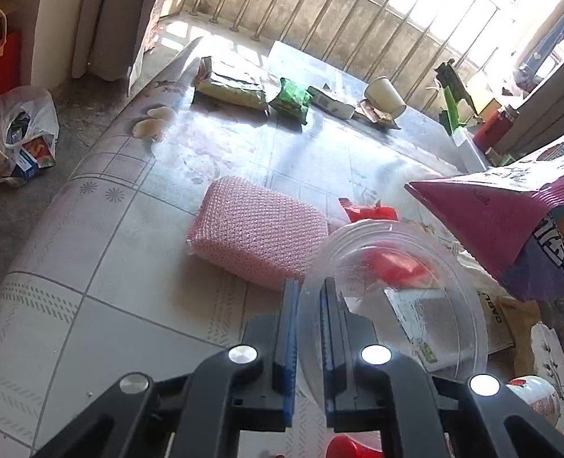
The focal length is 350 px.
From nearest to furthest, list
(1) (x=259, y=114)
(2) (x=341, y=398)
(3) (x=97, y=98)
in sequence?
(2) (x=341, y=398)
(1) (x=259, y=114)
(3) (x=97, y=98)

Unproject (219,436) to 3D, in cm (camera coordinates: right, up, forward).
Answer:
(-1.2, -3.7, 5.4)

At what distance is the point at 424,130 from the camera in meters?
0.780

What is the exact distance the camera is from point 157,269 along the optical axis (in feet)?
0.714

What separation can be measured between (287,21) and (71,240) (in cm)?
206.5

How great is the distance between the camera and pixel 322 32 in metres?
1.855

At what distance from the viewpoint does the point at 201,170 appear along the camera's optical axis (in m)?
0.297

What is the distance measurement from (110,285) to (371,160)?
1.194 ft

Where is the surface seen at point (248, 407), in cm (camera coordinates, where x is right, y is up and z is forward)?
(-0.8, -3.8, 6.7)

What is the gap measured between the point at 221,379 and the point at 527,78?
185.0 centimetres

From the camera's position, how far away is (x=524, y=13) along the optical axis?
4.460 feet

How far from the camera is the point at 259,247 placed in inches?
9.00

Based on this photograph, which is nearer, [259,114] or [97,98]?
[259,114]

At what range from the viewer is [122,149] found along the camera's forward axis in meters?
0.272

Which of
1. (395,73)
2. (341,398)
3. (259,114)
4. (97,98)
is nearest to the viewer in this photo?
(341,398)

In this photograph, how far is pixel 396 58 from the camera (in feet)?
6.192

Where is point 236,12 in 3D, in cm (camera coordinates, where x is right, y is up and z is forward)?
(-30.4, 131.0, 182.8)

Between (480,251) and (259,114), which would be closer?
(480,251)

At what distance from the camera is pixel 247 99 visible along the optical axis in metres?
0.386

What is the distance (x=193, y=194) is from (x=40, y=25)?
0.906 m

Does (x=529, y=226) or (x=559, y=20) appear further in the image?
(x=559, y=20)

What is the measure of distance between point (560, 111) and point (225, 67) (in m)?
1.260

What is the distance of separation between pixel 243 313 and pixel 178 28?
1891 millimetres
